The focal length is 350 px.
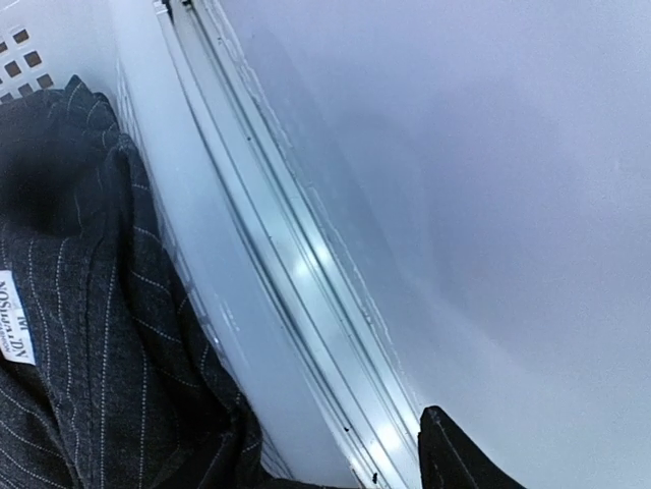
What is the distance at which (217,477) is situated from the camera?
0.061 metres

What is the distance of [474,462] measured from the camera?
0.198ft

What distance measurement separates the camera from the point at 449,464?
0.066 meters

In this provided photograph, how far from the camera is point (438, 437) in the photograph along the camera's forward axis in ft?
0.245

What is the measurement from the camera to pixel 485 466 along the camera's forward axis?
0.058 meters
